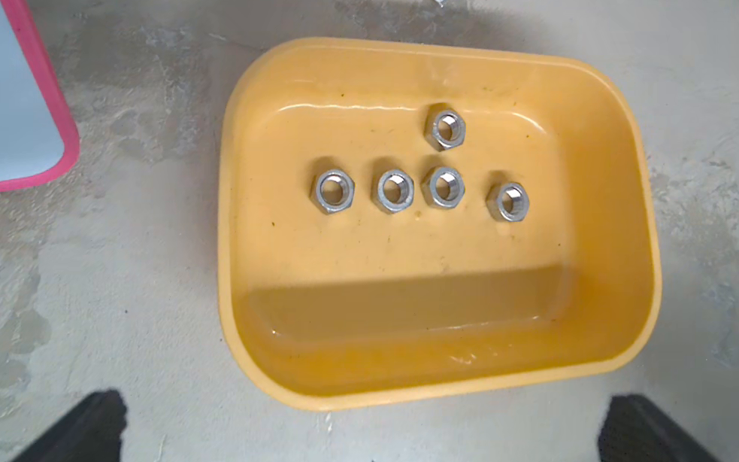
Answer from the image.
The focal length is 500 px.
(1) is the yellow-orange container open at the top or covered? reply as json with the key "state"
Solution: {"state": "open"}
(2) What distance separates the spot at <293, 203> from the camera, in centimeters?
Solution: 29.4 centimetres.
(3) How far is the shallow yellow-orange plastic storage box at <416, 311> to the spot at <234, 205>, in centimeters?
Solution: 12.9 centimetres.
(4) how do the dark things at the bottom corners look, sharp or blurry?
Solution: dark and blurry
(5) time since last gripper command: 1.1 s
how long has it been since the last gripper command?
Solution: it's been 1.1 s since the last gripper command.
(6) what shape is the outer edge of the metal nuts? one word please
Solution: hexagonal
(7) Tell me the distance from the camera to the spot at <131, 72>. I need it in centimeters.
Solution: 27.5 centimetres.
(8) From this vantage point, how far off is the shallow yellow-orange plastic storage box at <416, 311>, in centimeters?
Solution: 31.4 centimetres.
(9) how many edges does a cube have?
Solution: a cube has 12 edges.
